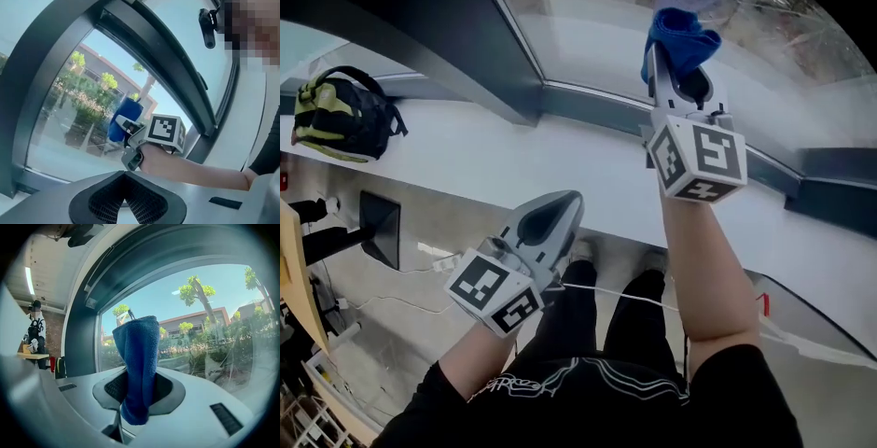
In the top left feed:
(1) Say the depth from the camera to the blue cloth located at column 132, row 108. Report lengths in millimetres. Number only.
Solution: 293
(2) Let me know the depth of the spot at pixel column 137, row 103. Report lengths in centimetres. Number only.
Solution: 29.7
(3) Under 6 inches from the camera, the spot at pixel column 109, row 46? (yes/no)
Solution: no
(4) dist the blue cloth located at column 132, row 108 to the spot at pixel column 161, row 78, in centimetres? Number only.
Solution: 17.8
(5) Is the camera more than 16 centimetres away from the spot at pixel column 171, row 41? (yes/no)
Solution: yes
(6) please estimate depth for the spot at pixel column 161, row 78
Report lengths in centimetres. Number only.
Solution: 37.3
